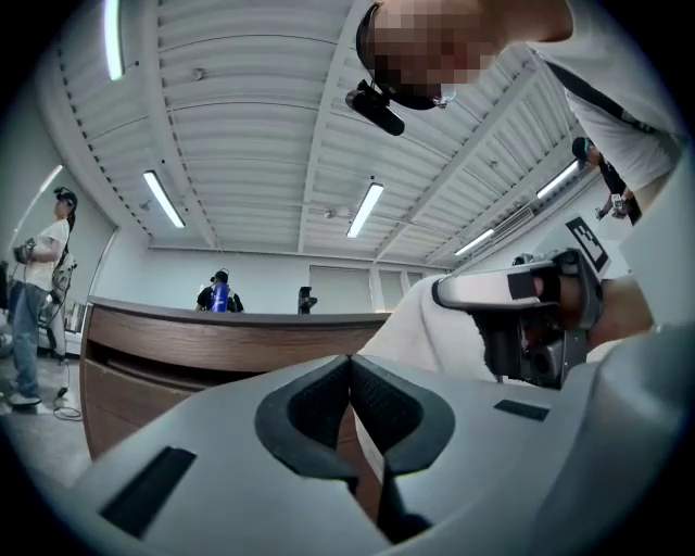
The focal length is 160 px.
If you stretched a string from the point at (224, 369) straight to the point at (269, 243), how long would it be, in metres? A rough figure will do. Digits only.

3.9

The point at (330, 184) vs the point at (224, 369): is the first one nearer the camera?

Nope

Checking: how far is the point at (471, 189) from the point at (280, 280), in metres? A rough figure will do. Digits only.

4.4

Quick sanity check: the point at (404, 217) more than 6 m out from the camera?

Nope

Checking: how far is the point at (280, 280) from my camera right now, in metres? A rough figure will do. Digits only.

3.6

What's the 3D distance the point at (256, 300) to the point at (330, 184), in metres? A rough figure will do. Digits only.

2.7

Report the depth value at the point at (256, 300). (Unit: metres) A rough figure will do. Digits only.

3.2

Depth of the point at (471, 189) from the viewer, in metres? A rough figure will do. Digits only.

2.5

